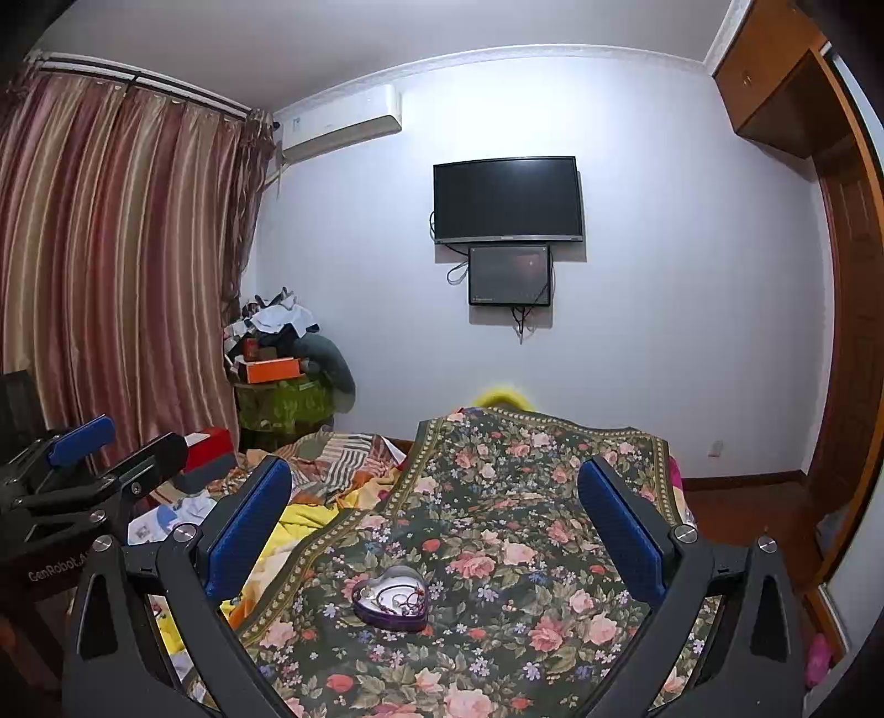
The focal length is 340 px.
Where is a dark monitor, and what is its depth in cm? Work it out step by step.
Location: (508, 275)
Edges: (468, 275), (551, 275)
Span in pixels = 551 - 468 = 83 px
Real span ≈ 37.6 cm
Distance from the camera = focal length × real span / span in pixels = 340 × 37.6 / 83 = 154.0 cm
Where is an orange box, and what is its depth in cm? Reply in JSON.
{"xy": [253, 372], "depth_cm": 149.1}
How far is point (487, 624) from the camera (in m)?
0.325
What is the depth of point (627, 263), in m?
1.336
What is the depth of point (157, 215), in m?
1.249
